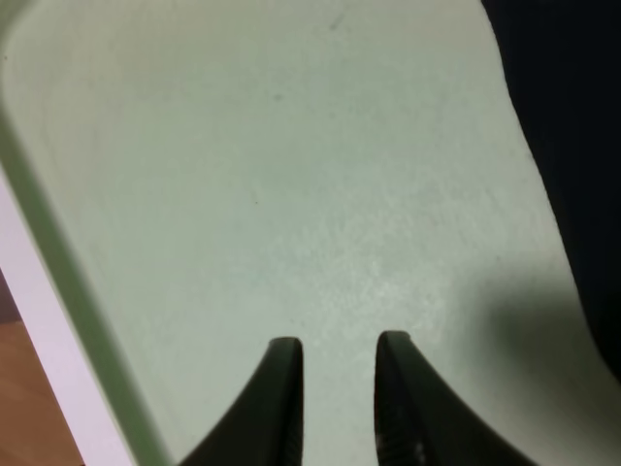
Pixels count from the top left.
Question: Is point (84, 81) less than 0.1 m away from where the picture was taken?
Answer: no

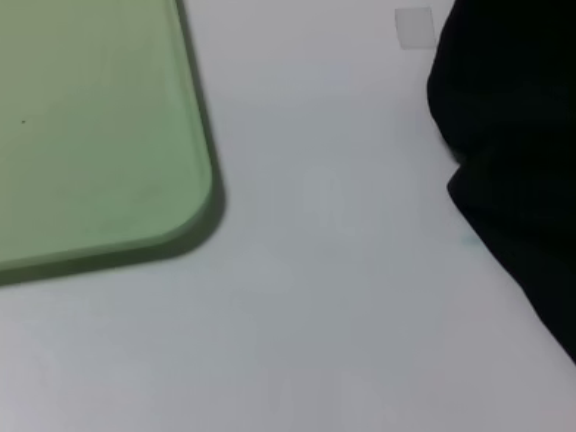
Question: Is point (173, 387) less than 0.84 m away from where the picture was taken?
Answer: yes

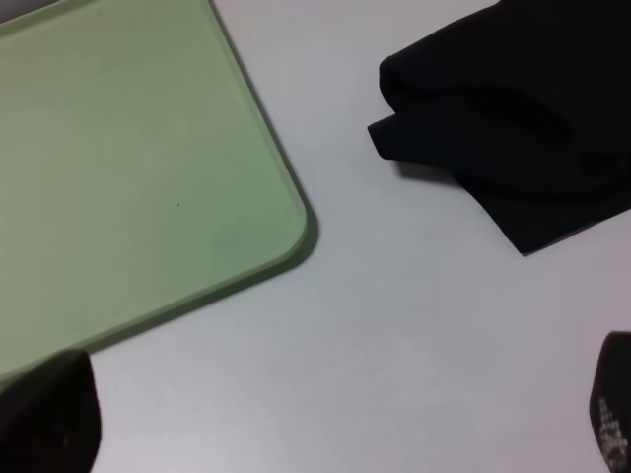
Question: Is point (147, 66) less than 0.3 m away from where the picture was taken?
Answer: no

